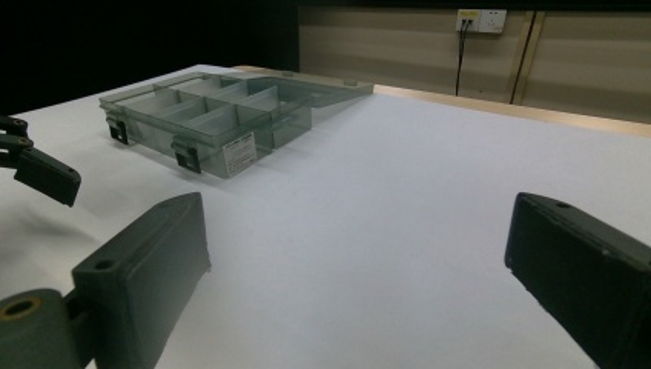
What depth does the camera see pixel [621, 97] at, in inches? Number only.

45.7

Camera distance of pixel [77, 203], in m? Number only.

0.264

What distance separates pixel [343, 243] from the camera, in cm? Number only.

21.3

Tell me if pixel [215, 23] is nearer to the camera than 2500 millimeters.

Yep

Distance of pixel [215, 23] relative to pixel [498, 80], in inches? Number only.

42.9

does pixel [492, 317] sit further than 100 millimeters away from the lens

Yep

